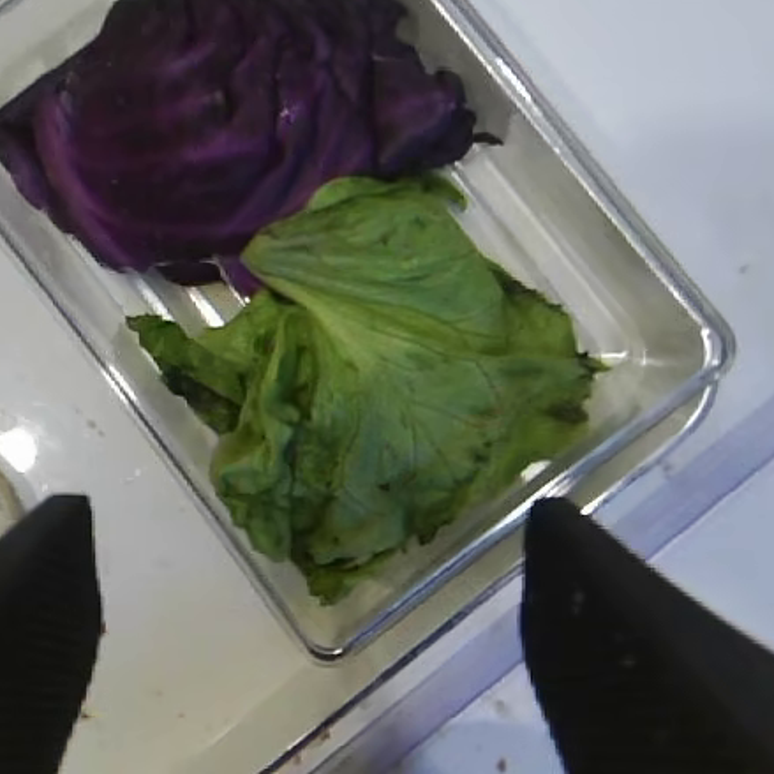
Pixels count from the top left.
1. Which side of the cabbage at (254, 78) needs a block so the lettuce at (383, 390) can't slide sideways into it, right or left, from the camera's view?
right
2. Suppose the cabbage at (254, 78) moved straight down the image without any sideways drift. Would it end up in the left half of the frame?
yes
